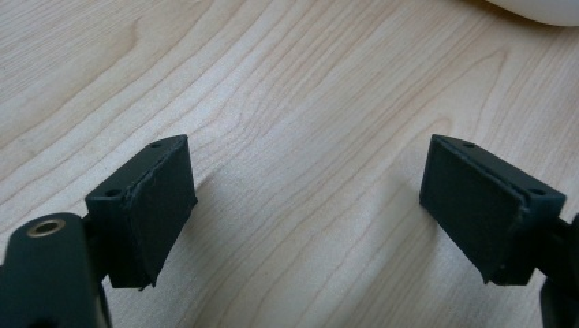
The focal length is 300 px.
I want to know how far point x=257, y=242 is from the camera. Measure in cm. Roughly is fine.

That's 12 cm.

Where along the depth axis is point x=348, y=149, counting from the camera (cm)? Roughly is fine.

It's about 13 cm away.

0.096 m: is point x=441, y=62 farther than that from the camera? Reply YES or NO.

YES

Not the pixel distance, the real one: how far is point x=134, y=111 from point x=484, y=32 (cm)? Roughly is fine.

Around 18 cm, point to point.

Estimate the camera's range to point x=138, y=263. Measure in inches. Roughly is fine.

Approximately 3 in.

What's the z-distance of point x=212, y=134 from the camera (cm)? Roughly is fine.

It's 13 cm away.

